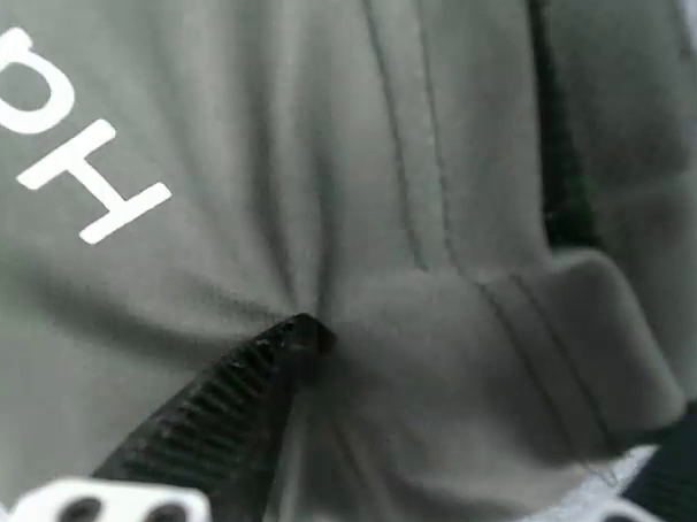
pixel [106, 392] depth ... 6 inches
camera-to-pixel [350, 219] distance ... 5 inches
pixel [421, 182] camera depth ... 4 inches
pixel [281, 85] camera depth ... 4 inches
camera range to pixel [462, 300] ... 5 inches
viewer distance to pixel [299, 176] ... 5 inches
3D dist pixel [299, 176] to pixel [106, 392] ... 3 inches
